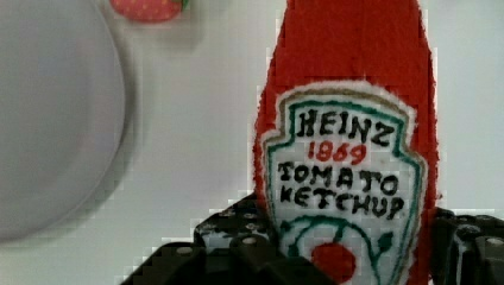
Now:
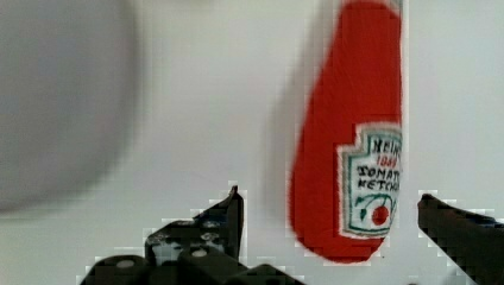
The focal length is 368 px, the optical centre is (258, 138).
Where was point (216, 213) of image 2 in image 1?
on the gripper
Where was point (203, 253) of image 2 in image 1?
on the gripper
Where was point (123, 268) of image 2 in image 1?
on the gripper
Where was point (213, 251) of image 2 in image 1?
on the gripper
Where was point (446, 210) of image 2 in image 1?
on the gripper
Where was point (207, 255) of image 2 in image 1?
on the gripper
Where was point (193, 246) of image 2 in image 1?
on the gripper
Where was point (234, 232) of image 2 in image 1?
on the gripper
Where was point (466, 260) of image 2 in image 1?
on the gripper
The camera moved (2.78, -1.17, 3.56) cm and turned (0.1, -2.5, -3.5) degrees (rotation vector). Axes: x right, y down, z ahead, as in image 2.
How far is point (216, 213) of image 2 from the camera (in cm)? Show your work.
In image 1: it moves with the camera, so can't triangulate
Depth ≈ 13.3 cm
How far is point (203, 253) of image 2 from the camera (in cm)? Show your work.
In image 1: it moves with the camera, so can't triangulate
Depth ≈ 10.1 cm
